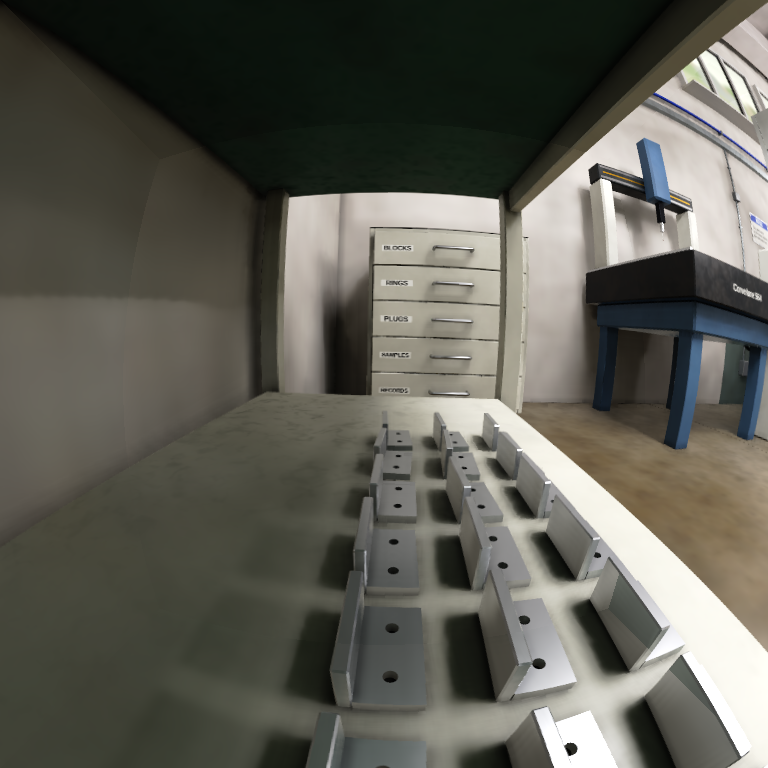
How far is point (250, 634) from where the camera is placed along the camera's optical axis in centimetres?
14.6

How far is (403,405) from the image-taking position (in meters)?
0.72

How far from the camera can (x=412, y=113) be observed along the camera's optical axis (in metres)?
0.43

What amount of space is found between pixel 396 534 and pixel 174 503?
0.739 feet

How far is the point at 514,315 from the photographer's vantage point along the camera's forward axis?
2.532 ft

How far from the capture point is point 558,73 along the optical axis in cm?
26.2

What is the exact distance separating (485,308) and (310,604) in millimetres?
1319

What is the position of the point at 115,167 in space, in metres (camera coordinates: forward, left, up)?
(0.280, 0.370, 0.299)

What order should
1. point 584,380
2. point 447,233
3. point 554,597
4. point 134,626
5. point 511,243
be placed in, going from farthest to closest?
1. point 584,380
2. point 447,233
3. point 511,243
4. point 554,597
5. point 134,626

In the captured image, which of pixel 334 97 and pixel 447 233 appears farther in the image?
pixel 447 233

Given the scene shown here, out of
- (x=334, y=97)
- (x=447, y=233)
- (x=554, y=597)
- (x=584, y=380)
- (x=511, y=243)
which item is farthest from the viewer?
(x=584, y=380)

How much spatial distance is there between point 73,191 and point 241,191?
0.50 meters

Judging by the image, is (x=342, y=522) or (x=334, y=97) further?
(x=334, y=97)

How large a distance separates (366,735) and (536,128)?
0.74 m

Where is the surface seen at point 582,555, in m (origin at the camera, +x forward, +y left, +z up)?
(0.187, -0.143, -0.123)

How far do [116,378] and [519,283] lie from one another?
85.2 centimetres

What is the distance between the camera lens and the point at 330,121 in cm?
45.0

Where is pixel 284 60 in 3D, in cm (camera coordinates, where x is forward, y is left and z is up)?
(27.7, 13.2, 43.0)

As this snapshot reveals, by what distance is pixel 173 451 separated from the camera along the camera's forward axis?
40.4 cm

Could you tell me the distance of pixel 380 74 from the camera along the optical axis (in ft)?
1.06

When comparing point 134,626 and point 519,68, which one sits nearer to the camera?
point 134,626

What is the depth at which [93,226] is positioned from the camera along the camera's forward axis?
0.28 m

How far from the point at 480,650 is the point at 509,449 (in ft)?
0.88
